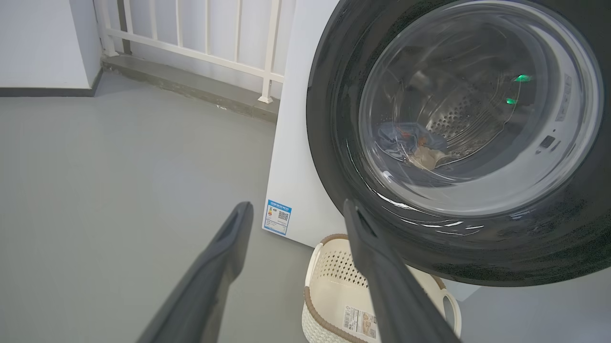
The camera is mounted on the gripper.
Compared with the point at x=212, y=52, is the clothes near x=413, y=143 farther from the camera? No.
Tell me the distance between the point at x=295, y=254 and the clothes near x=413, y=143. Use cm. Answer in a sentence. It's about 40.9 centimeters.
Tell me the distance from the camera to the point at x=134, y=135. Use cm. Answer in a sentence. The point at x=134, y=135 sits about 93.8 centimeters away.
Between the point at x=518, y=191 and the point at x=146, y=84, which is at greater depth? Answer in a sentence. It would be the point at x=146, y=84.
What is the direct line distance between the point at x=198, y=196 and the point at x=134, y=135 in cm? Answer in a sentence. My estimate is 47.5 centimeters.
